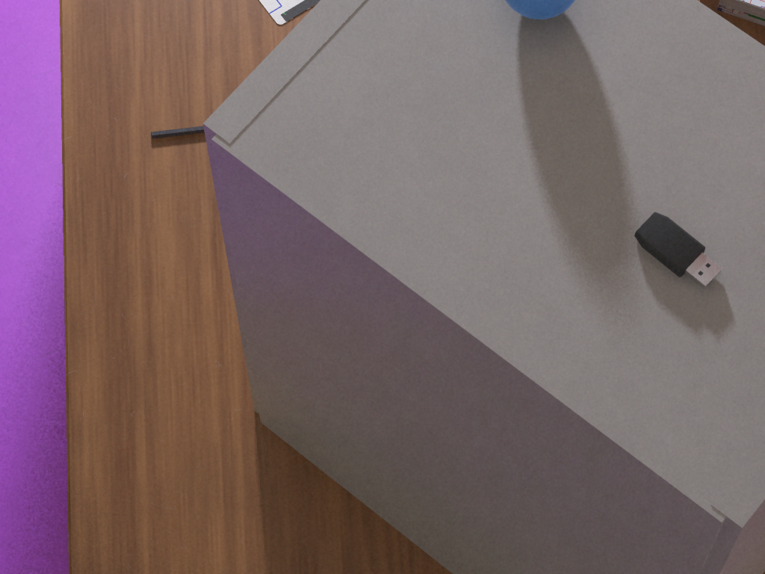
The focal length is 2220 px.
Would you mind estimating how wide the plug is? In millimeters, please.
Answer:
~19 mm
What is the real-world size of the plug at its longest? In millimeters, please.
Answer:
~41 mm
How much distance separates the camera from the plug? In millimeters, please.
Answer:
~1014 mm
